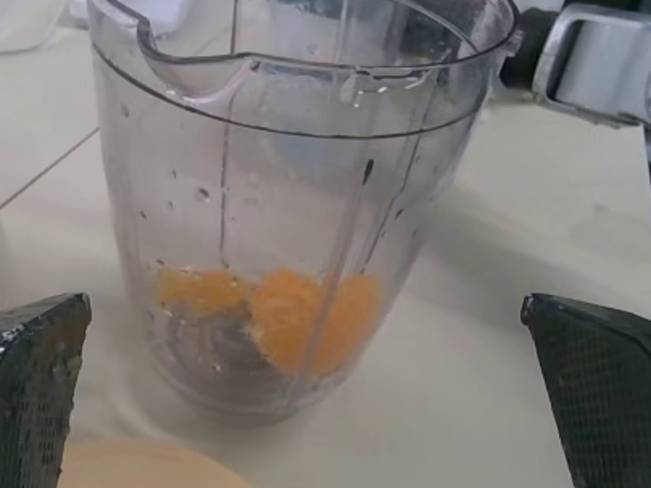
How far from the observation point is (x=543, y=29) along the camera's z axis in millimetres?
363

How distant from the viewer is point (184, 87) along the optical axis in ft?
0.491

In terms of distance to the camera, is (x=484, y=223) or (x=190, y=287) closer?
(x=190, y=287)

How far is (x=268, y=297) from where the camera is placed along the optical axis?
0.205 meters

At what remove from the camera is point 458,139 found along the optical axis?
18.9 cm

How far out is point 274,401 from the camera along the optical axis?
0.259m

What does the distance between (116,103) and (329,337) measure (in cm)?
11.3

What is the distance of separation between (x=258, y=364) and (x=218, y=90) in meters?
0.118

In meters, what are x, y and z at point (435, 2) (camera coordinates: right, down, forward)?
(0.037, -0.083, 0.224)

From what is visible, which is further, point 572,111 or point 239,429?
point 572,111

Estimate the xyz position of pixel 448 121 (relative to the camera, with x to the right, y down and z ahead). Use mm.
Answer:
(33, -33, 177)

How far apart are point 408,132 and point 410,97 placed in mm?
11

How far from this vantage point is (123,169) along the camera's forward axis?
180mm

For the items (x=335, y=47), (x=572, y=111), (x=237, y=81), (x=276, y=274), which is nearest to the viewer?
(x=237, y=81)

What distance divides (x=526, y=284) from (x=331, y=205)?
238mm

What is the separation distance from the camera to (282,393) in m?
0.257

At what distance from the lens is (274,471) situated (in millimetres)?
251

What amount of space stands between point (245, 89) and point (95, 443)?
15.1 centimetres

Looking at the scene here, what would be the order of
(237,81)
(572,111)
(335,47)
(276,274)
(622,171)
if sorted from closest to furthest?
1. (237,81)
2. (276,274)
3. (335,47)
4. (572,111)
5. (622,171)

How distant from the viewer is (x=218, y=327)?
0.709ft

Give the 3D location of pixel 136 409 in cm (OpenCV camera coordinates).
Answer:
(-8.1, 7.1, 26.1)

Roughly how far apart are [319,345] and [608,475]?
157 mm

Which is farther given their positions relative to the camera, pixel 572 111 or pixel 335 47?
pixel 572 111
